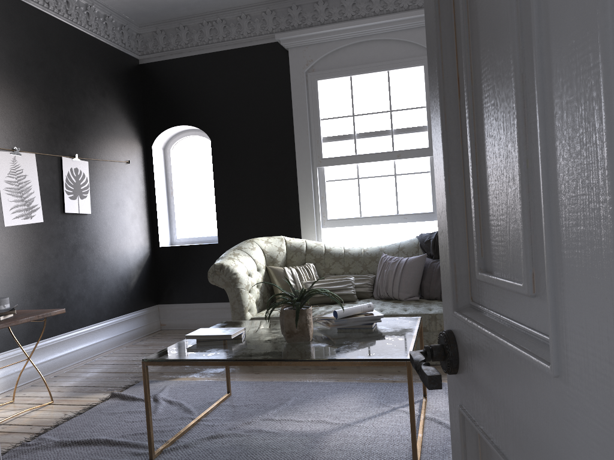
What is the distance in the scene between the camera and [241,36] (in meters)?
6.47

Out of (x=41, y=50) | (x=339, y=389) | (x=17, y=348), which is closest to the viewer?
(x=339, y=389)

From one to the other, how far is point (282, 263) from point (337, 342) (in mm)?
2700

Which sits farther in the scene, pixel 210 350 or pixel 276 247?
pixel 276 247

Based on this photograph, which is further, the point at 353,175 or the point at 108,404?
the point at 353,175

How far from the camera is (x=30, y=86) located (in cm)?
503

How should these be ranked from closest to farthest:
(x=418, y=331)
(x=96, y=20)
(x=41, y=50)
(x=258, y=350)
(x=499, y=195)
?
(x=499, y=195) → (x=258, y=350) → (x=418, y=331) → (x=41, y=50) → (x=96, y=20)

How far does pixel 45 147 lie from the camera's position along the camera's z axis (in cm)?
518

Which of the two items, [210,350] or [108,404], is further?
[108,404]

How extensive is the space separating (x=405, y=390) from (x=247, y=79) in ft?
14.2

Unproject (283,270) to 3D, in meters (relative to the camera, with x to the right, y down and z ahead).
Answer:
(-0.24, 0.30, 5.42)

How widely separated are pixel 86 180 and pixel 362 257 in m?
3.07

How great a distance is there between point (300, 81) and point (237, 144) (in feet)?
3.58

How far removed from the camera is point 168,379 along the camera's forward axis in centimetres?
454

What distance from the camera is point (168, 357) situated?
9.47ft

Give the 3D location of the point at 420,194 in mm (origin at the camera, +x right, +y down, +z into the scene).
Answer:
(1281, -525, 6023)

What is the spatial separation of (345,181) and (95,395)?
11.5 ft

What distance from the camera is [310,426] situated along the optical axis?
324cm

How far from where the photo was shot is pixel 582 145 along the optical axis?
467mm

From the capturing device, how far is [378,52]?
601cm

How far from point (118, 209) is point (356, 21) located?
348 centimetres

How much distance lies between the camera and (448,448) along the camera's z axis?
278 cm

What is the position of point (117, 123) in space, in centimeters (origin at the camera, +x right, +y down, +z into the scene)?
(-226, -140, 635)
